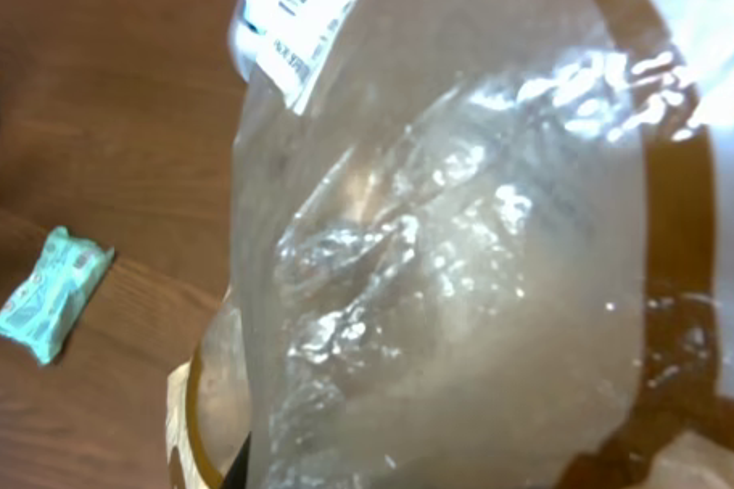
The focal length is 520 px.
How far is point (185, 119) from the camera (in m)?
0.582
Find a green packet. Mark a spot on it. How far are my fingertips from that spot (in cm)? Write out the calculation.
Where the fingertips would meet: at (314, 446), depth ≈ 9.5 cm
Green packet: at (36, 320), depth ≈ 49.8 cm
Ahead = object depth - fingertip depth = 49.8 - 9.5 = 40.3 cm
Right of the fingertips ≈ -26.7 cm
Down from the fingertips ≈ 2.8 cm
Total distance = √(ahead² + right² + down²) = √(40.3² + (-26.7)² + 2.8²) = 48.4 cm
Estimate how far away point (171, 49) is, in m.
0.624
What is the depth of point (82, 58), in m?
0.653
